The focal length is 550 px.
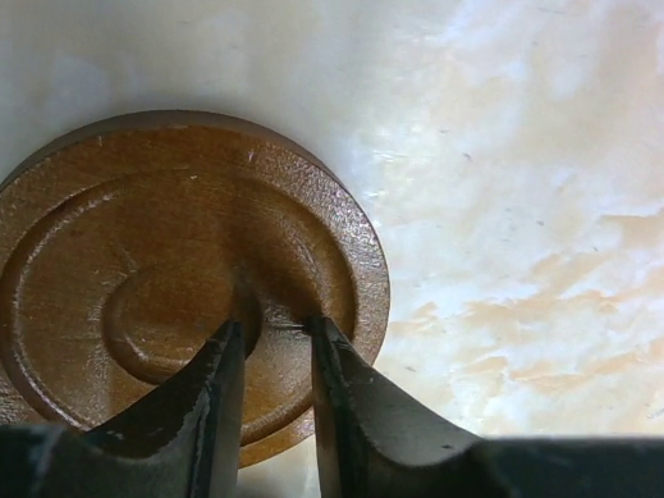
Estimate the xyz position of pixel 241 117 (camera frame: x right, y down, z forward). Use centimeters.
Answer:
(-2.1, -3.0, 12.4)

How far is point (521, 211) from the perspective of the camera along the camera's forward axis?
157 mm

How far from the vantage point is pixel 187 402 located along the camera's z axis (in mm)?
87

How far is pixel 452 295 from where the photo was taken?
16.6cm

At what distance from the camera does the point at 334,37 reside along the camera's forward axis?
0.121 meters

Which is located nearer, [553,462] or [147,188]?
[553,462]

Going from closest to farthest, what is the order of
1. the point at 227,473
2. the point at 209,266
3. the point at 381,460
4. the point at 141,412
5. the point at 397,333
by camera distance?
the point at 381,460
the point at 141,412
the point at 227,473
the point at 209,266
the point at 397,333

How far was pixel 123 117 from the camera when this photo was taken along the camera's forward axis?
11.6 cm

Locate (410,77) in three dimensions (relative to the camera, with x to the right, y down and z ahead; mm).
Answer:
(17, -39, 130)

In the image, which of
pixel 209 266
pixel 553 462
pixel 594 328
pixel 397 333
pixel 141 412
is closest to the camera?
pixel 553 462

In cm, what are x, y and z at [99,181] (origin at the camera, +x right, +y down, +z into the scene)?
(-5.2, -1.5, 11.8)

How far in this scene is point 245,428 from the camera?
160mm

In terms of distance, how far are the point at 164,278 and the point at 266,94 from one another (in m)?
0.051

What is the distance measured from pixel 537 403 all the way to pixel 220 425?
0.139 meters

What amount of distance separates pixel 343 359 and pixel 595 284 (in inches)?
4.04

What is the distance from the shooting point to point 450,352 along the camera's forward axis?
0.177m

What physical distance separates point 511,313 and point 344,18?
10.2cm

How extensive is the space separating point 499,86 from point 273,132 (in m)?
0.056

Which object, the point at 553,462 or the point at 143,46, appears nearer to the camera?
the point at 553,462

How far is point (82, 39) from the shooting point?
4.24 inches

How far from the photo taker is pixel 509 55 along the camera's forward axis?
134mm

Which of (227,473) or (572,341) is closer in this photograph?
(227,473)
